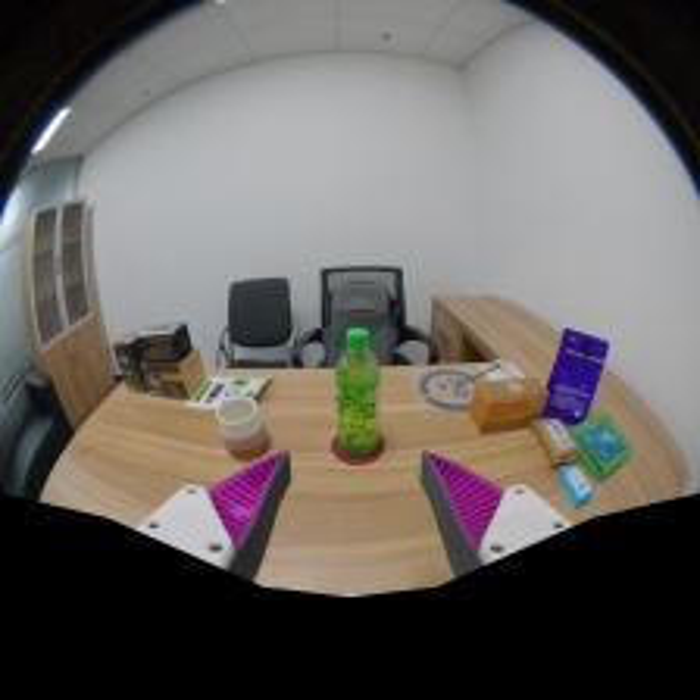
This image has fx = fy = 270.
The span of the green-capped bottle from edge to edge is 2.1 inches.
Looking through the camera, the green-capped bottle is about 14.5 inches away.
